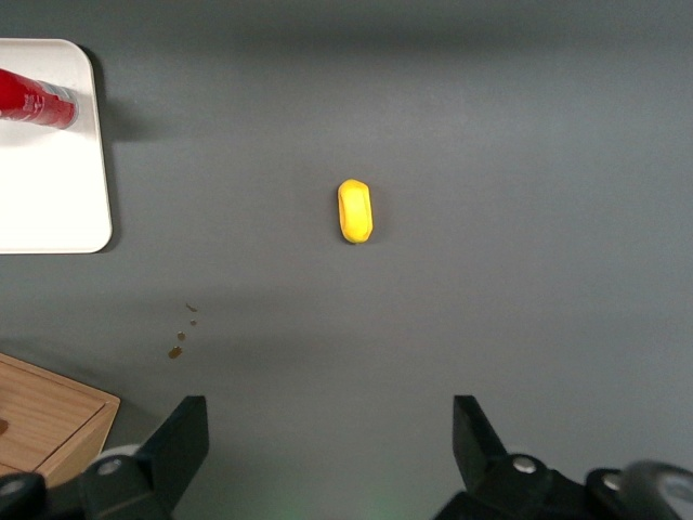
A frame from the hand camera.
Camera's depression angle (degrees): 79°
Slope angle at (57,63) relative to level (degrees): 1°
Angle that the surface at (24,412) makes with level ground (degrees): 89°
